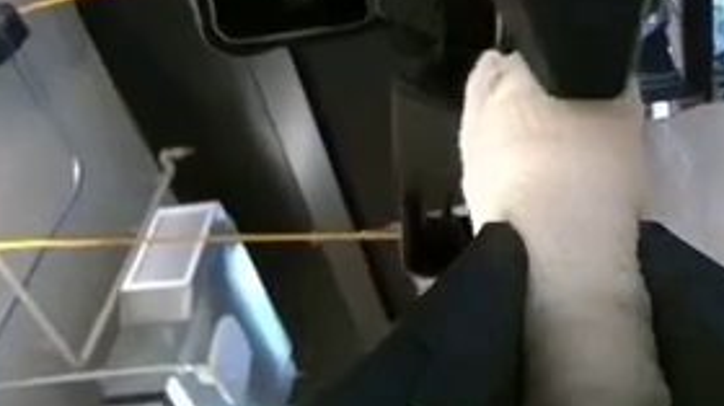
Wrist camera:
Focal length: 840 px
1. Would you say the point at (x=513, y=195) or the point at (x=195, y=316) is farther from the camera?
The point at (x=195, y=316)
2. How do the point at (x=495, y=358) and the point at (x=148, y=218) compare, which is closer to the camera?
The point at (x=495, y=358)
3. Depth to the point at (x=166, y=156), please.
403 centimeters
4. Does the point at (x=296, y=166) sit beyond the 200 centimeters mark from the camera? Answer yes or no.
Yes
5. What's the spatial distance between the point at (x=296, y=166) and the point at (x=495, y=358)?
395 centimeters
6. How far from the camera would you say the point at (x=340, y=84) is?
366 centimeters
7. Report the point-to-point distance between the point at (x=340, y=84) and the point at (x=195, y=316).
113 centimeters
